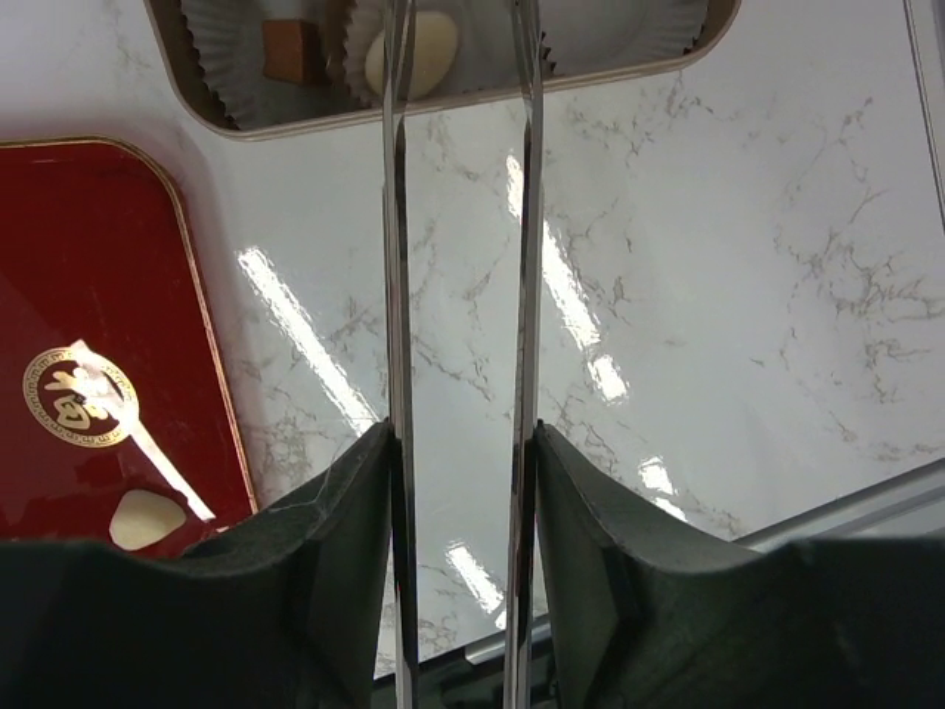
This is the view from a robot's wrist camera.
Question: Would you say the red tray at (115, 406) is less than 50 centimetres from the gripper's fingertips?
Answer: yes

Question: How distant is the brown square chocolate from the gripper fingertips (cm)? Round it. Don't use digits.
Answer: fifteen centimetres

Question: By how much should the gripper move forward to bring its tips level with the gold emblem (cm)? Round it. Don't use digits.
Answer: nine centimetres

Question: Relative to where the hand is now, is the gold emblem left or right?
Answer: left

